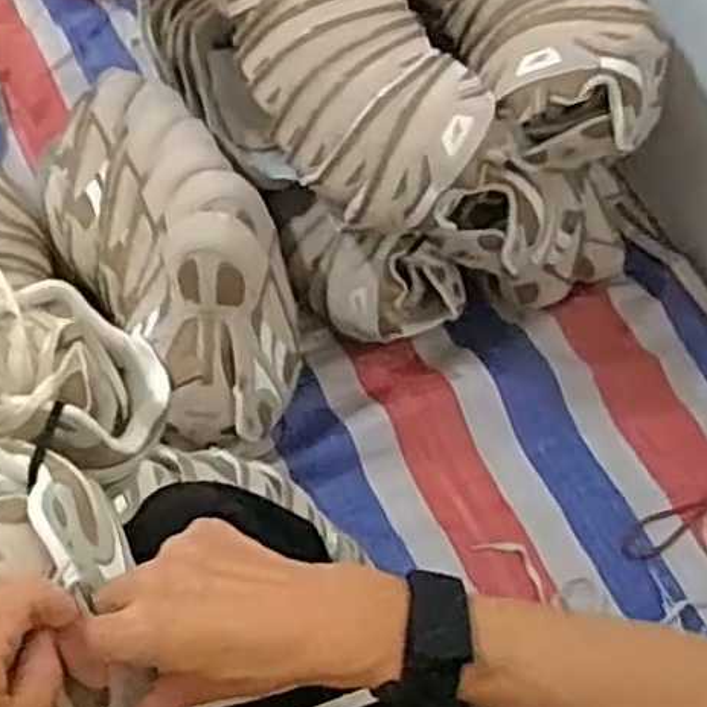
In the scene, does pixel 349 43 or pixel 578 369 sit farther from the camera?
pixel 578 369

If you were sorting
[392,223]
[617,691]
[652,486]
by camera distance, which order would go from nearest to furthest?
1. [617,691]
2. [392,223]
3. [652,486]

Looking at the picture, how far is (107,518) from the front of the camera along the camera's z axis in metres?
0.47

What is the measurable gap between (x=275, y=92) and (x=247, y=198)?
10.3 centimetres

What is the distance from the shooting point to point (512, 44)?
2.879 feet

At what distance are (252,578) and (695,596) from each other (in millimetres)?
634

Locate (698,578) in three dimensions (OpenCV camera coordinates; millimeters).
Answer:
(317, 208, 896)

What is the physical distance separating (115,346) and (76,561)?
198mm

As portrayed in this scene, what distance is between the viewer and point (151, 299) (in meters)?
0.90

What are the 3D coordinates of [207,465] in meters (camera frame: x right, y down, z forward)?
(-0.122, 0.094, 0.784)

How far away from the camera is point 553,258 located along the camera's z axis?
0.97 m

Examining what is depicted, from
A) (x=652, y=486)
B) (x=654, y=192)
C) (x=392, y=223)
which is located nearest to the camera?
(x=392, y=223)

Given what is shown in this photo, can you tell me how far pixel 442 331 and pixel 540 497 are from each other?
0.20 meters

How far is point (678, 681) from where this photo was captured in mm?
358

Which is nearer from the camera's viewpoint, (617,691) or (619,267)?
(617,691)

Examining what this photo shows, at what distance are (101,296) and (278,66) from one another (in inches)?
11.02

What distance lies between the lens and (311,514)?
775 millimetres

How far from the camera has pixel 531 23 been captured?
2.926ft

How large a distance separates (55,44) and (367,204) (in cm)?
67.1

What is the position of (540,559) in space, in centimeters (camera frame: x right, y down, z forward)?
(17.4, 19.4, 89.8)

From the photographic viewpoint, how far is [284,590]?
0.38 metres

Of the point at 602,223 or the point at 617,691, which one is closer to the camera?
the point at 617,691

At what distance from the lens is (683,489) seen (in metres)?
0.95
